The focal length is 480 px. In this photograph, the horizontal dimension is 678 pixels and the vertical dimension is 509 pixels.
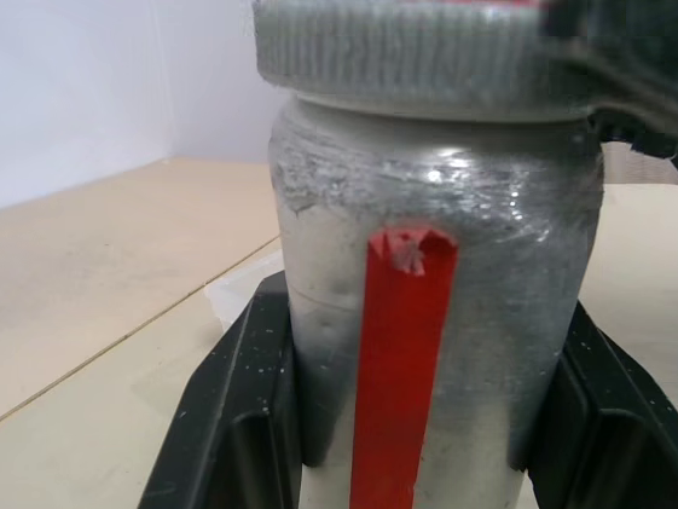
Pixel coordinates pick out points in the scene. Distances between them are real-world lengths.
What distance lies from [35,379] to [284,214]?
26.6 cm

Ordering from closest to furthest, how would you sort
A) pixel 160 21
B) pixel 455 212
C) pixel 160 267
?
pixel 455 212 < pixel 160 267 < pixel 160 21

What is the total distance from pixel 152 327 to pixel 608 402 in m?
0.29

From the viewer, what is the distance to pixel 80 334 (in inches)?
11.92

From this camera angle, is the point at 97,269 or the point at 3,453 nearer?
the point at 3,453

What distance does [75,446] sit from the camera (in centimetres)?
21.7

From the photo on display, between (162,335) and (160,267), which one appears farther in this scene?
(160,267)

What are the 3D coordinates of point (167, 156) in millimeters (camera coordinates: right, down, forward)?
(-279, -160, 781)

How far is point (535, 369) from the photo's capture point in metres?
0.06

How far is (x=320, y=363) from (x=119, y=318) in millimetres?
292

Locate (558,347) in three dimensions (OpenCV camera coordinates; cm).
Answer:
(3.0, 1.3, 6.3)

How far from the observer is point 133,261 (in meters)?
0.40

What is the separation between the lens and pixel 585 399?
60mm

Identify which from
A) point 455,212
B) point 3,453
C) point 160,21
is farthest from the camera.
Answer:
point 160,21

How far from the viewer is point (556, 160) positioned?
0.175ft

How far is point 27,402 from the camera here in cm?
24.7

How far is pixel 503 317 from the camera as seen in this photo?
0.183ft

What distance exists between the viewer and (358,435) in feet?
0.21

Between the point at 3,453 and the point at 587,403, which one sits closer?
the point at 587,403

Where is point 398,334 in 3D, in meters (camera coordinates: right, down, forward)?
(0.007, 0.009, 0.055)
